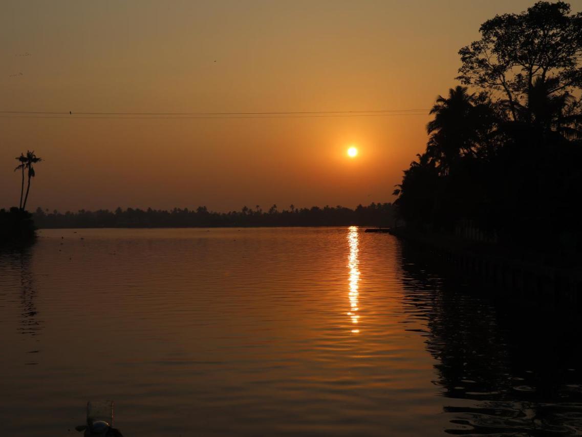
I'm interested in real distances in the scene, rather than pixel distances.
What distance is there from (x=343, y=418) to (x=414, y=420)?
128 centimetres

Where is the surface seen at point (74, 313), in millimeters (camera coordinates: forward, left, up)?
(30887, 8892, -3911)

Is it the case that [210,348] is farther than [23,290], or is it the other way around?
[23,290]

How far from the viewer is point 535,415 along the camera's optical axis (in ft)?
45.9

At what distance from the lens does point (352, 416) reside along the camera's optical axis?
14.0 m

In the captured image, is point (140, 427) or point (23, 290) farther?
point (23, 290)

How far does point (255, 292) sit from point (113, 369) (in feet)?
68.3

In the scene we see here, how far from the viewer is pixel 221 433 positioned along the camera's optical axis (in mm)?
12941

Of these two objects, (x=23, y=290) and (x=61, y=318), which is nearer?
(x=61, y=318)

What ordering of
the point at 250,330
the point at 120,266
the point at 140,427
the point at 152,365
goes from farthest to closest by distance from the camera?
the point at 120,266 > the point at 250,330 > the point at 152,365 > the point at 140,427

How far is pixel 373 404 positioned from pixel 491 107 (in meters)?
50.2

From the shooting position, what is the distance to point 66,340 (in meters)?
23.6

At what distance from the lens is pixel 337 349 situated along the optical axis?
21735mm

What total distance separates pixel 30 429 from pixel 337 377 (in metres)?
7.13

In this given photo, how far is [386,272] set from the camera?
2218 inches

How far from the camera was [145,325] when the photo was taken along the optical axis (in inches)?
1067

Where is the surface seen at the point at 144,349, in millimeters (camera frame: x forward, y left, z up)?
(21891, 4272, -3796)

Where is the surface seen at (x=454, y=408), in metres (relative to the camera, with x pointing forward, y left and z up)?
(14.59, -3.16, -3.65)

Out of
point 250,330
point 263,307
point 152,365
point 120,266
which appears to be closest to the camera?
point 152,365

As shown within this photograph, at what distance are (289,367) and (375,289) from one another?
2328 cm

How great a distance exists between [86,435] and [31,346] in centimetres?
1291

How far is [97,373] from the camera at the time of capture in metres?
18.5

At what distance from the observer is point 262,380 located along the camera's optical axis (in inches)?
686
